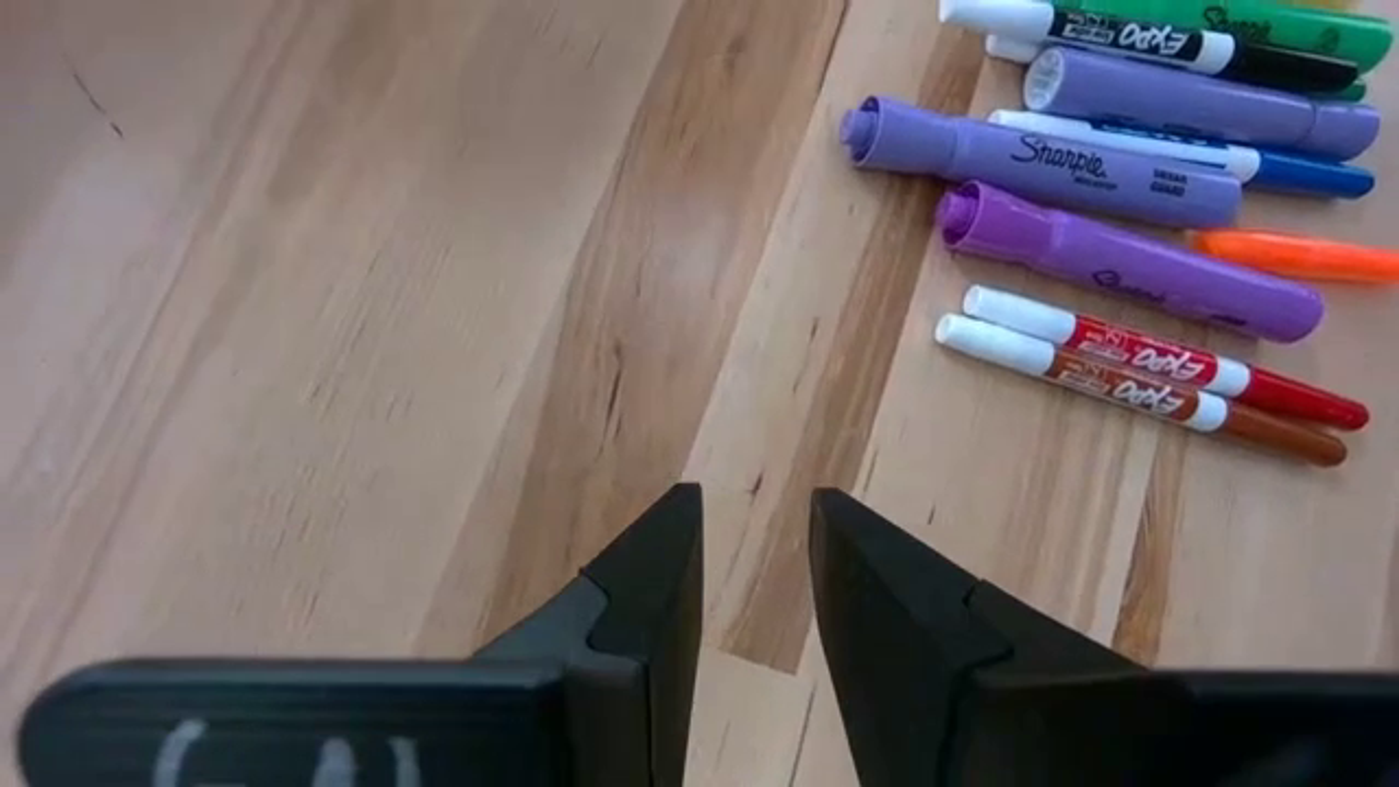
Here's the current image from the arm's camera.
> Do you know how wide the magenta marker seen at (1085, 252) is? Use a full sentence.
The magenta marker seen at (1085, 252) is roughly 0.016 meters across.
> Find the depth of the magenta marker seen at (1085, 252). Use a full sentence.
The camera sees the magenta marker seen at (1085, 252) at a depth of 0.195 meters.
